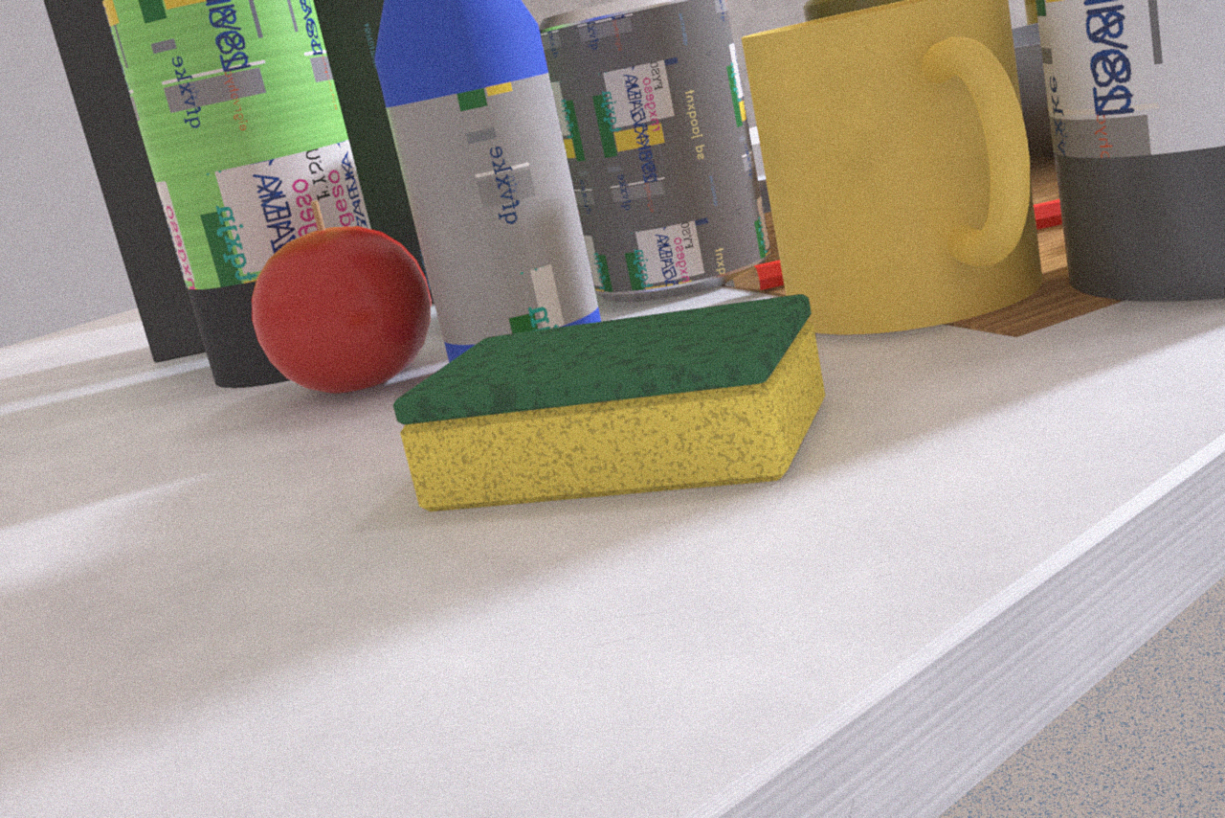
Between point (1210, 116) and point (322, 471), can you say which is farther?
point (322, 471)

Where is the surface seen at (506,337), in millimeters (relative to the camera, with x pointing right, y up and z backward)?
(-28, 19, -362)

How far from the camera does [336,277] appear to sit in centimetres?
44.2

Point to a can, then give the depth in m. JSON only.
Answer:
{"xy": [657, 145], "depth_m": 0.494}

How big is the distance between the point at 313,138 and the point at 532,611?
305 mm

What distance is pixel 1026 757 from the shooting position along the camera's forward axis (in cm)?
175.8

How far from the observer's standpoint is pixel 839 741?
195 millimetres

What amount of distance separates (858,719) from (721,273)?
0.327 metres

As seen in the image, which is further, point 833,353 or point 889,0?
point 889,0

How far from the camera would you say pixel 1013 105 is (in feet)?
1.124

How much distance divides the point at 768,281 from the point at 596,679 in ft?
0.936

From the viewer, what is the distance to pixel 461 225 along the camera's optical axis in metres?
0.420

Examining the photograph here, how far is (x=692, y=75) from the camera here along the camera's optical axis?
1.613ft

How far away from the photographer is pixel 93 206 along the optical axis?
3666 mm

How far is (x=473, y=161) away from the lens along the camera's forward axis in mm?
414

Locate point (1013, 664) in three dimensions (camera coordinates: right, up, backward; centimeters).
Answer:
(6.6, -4.2, -22.2)

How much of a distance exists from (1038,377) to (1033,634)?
0.116 metres

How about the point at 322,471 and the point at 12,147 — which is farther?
the point at 12,147
